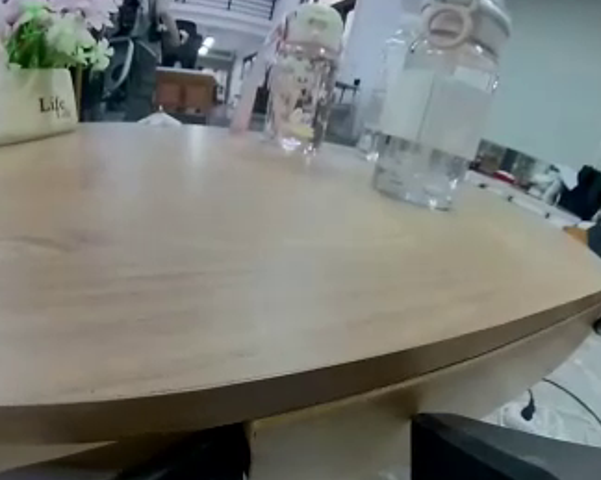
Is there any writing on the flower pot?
Yes, there is.

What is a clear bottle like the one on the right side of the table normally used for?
Holding drinks such as water.

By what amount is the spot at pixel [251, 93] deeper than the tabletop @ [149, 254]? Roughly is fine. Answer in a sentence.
The range offset of the spot at pixel [251, 93] beyond the tabletop @ [149, 254] is 35 cm.

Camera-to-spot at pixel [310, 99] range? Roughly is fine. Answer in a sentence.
The photo places the spot at pixel [310, 99] at a depth of 33 cm.

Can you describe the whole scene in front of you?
A light wood-grain table with a curved edge fills most of the view, with clear bottles standing toward its far side and a pale pot of flowers at the left. Behind it is an indoor room with dark furniture and a pale wall. Dark gripper parts show along the bottom edge.

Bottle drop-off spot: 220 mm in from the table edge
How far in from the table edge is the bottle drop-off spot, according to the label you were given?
The label puts the drop-off spot 220 mm in from the table edge.

